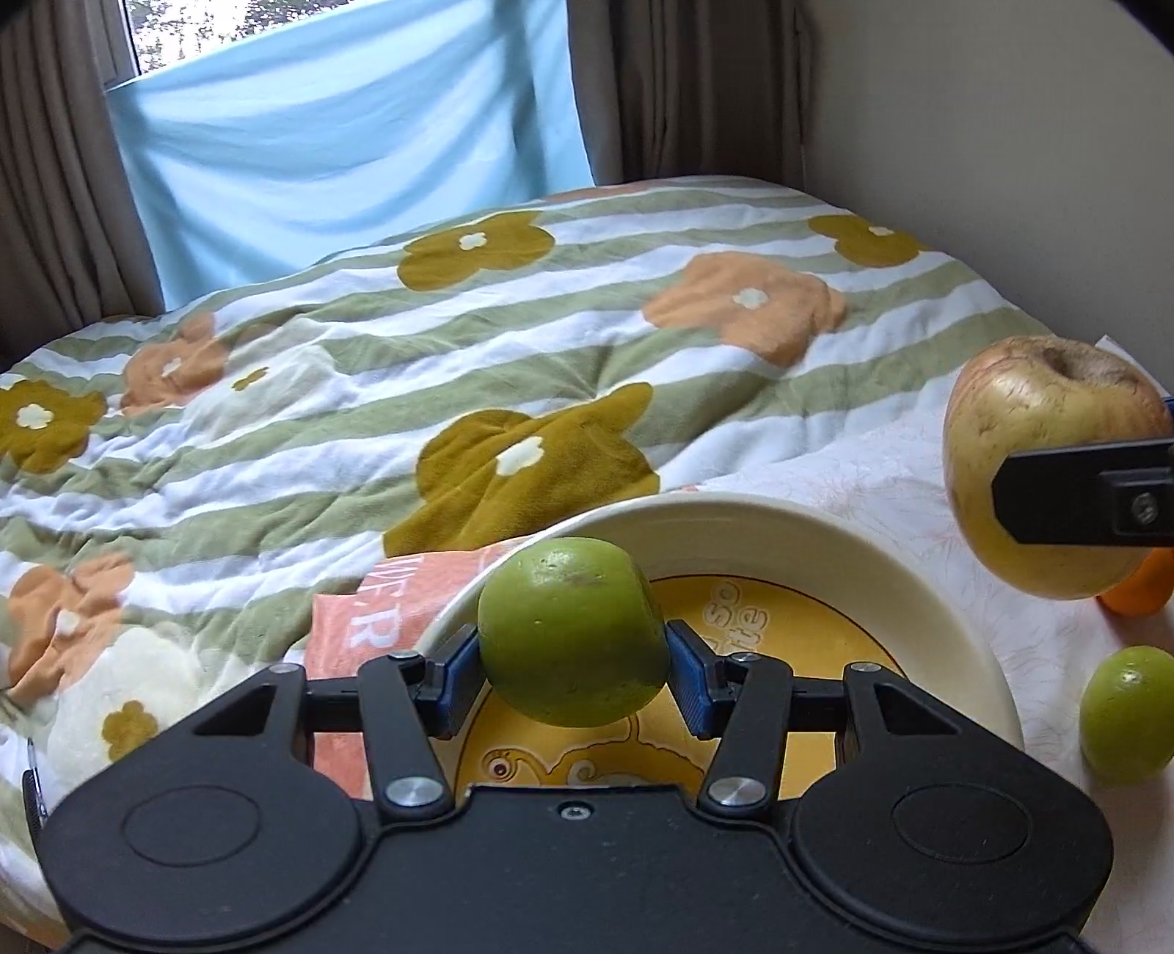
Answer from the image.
How far off is the small green fruit @ x=569, y=617 from whoever took this picture? In centimetres, please. Digits only.
Answer: 12.0
Not the length, the width: how wide is the small green fruit @ x=569, y=617? In centimetres, please. Digits only.
Answer: 4.4
If I'm looking through this camera, how far away is the cream oval ceramic dish @ x=789, y=581? In centimetres, please. Digits only.
Answer: 18.7
